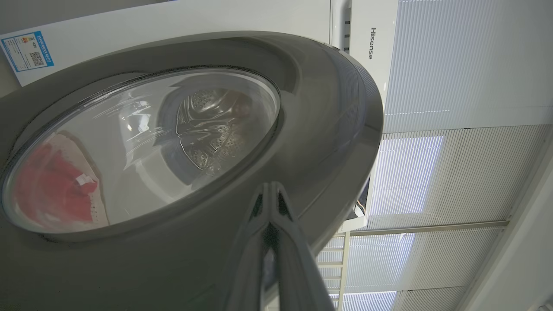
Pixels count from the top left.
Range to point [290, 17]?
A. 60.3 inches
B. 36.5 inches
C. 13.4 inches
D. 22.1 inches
C. 13.4 inches
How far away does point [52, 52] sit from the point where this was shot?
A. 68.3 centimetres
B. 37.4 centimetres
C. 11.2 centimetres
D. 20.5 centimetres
B. 37.4 centimetres
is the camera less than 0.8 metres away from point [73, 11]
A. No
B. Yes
B. Yes
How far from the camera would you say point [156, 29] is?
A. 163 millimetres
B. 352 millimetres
B. 352 millimetres
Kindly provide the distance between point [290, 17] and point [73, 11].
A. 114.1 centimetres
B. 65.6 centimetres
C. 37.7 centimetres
C. 37.7 centimetres
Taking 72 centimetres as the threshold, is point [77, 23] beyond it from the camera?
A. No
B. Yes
A. No
